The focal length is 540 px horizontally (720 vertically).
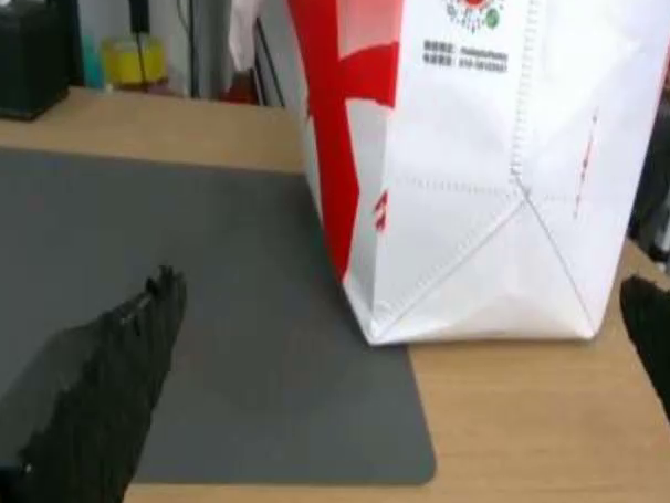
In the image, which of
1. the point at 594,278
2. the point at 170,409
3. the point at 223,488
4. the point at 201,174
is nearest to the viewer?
the point at 223,488

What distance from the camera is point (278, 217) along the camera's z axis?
1.853ft

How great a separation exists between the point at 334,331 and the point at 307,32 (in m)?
0.173

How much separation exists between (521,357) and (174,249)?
0.315m

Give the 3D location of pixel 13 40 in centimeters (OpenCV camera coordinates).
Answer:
(-38.4, -19.0, 66.6)

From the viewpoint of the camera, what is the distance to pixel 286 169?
0.666 metres

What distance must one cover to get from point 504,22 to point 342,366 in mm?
215

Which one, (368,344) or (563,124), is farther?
(368,344)

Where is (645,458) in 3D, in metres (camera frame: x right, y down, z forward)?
(0.221, 0.110, 0.357)

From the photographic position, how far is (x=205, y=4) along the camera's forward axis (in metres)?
2.100

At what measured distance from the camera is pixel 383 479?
326 millimetres

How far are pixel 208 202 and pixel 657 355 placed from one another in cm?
51.1

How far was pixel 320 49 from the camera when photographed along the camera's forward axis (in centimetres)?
39.6

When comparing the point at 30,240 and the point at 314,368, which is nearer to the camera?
the point at 314,368

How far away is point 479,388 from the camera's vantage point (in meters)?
0.393

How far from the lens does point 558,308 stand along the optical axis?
1.377 ft

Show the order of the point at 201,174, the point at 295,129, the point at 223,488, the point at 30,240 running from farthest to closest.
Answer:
the point at 295,129
the point at 201,174
the point at 30,240
the point at 223,488

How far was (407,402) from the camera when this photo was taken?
376 mm

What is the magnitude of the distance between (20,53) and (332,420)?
0.560 m

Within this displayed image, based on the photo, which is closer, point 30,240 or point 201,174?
point 30,240

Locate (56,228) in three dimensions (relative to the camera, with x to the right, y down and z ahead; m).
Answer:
(-0.254, -0.016, 0.502)

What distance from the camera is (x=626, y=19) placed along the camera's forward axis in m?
0.368

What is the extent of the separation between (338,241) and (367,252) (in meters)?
0.034
